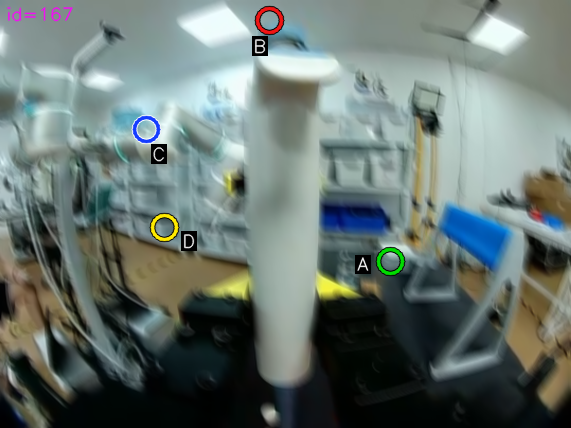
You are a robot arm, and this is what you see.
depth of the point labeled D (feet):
9.3
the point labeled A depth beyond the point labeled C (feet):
0.3
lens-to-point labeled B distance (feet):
5.4
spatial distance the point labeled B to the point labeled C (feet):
6.6
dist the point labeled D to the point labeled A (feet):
9.7
